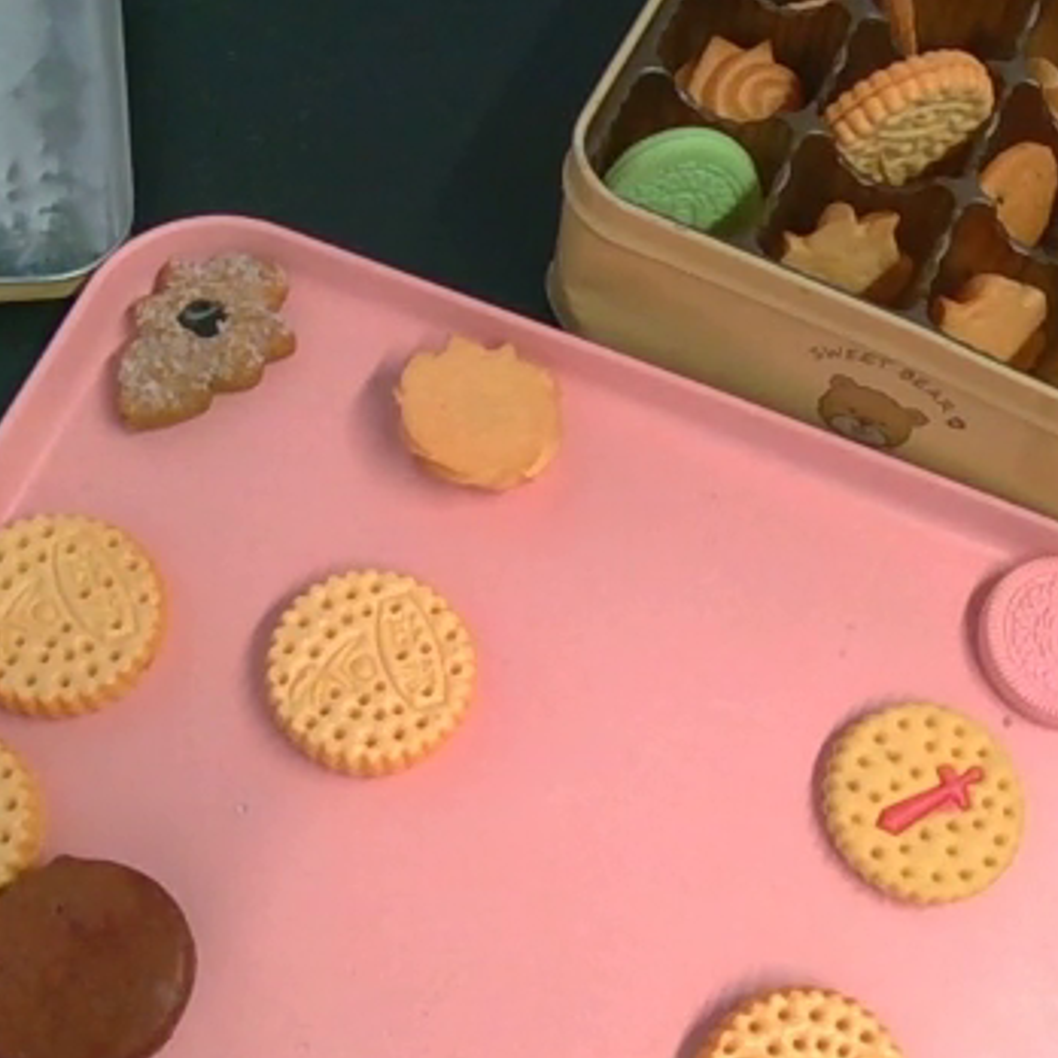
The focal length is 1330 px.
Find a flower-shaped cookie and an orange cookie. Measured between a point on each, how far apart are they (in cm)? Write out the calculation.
Flower-shaped cookie: at (208, 329), depth ≈ 32.5 cm
Orange cookie: at (478, 396), depth ≈ 32.1 cm
Difference across the image ≈ 6.9 cm
Depth difference = 32.5 - 32.1 = 0.4 cm
Distance = √(difference across the image² + depth difference²) = √(6.9² + 0.4²) = 6.9 cm
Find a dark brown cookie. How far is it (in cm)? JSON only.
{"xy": [83, 943], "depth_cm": 26.0}
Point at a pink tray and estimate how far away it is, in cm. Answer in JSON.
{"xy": [487, 919], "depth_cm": 29.0}
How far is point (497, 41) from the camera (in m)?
0.383
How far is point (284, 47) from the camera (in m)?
0.371
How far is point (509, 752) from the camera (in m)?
0.304
